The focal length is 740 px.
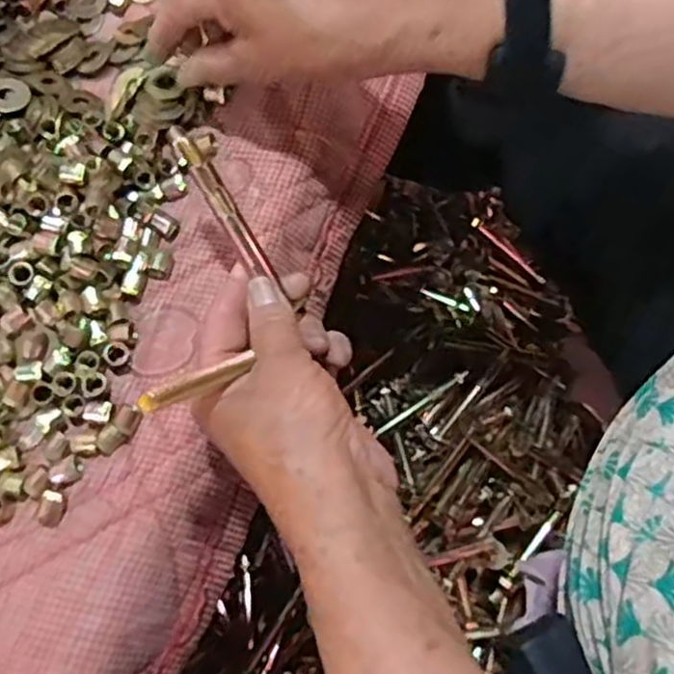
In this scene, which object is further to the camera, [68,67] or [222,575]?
[68,67]

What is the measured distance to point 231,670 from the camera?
722 mm

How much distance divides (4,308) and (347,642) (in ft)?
0.797

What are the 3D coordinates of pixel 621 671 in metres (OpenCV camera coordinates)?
(0.126, 0.146, 0.342)

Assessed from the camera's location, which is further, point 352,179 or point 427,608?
point 352,179

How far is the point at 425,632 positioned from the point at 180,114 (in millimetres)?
306

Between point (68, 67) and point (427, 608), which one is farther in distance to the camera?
point (68, 67)

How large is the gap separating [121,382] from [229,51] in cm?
18.1

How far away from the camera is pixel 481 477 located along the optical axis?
0.666 metres

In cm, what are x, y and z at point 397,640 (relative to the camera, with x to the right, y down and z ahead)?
(2.2, 11.0, 28.2)

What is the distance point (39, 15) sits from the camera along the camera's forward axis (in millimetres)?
454

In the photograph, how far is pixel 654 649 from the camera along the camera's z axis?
0.334 meters

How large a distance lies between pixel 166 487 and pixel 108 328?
0.287 ft

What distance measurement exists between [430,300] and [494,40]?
16.90 inches

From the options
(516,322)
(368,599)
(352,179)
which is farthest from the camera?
(516,322)

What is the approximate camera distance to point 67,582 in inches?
14.10

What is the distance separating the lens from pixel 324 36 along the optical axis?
1.120ft

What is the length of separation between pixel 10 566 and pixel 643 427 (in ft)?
1.078

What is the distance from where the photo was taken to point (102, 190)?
400 mm

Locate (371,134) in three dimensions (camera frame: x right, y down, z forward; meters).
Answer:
(0.022, -0.129, 0.456)

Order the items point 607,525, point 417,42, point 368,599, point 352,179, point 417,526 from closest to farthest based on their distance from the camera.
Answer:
point 368,599
point 417,42
point 607,525
point 352,179
point 417,526

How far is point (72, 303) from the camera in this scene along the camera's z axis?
15.21 inches

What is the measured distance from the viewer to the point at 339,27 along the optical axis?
340 millimetres
